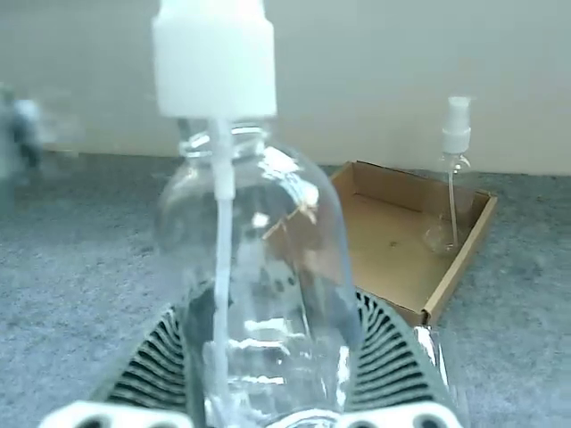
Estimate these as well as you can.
Between the spot at pixel (70,325) and the spot at pixel (355,333), the nearer to the camera turns out to be the spot at pixel (355,333).
Of the spot at pixel (538,406) and the spot at pixel (545,80), the camera is farther from the spot at pixel (545,80).
The camera is separated from the spot at pixel (401,58) by 0.42 meters.
The spot at pixel (417,113) is at a depth of 0.45 meters.
Between the spot at pixel (70,325) and the spot at pixel (401,58), the distance is 0.41 meters.
